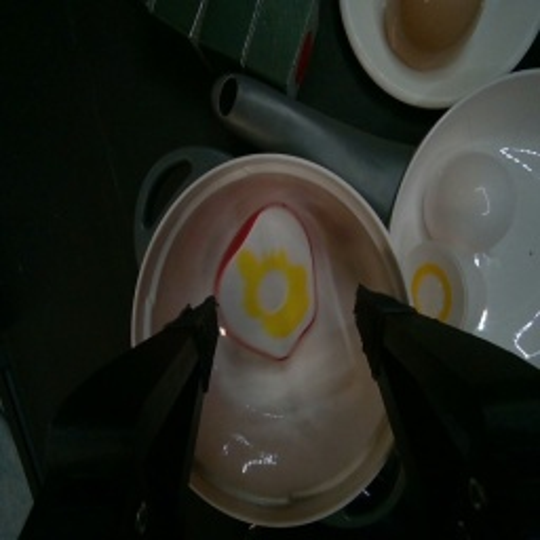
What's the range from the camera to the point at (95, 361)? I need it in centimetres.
I'd estimate 21.7 centimetres.
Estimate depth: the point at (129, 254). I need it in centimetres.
I'd say 21.0 centimetres.
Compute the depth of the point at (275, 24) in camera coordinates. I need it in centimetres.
Roughly 15.5 centimetres.
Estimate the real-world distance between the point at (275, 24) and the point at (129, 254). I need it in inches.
Estimated: 5.2 inches.
